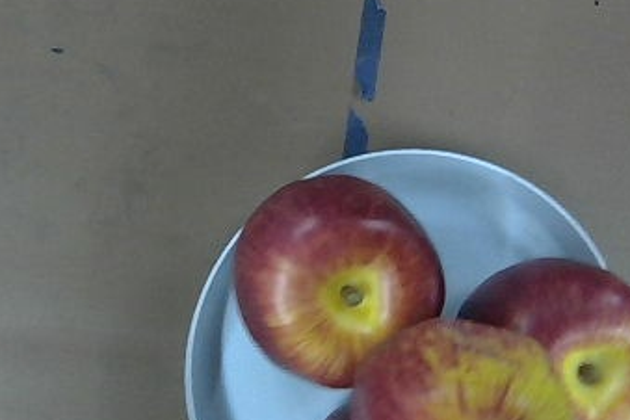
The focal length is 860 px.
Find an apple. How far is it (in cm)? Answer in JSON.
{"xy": [335, 264], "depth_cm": 28.6}
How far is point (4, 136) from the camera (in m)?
0.347
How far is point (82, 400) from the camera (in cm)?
35.5
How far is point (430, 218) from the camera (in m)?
0.356
